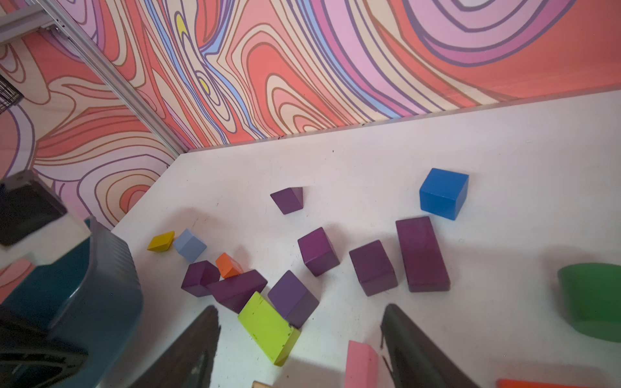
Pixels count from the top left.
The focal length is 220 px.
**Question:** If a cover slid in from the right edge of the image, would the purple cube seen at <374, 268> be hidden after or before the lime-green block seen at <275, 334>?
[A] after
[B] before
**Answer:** B

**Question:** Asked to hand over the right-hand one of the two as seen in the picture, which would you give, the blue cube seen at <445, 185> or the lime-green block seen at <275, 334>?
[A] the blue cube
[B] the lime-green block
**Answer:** A

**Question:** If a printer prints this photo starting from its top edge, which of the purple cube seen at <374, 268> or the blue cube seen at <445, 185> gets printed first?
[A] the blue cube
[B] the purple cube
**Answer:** A

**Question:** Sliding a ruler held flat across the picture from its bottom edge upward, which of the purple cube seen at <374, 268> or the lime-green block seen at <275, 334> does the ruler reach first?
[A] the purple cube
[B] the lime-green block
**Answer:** B

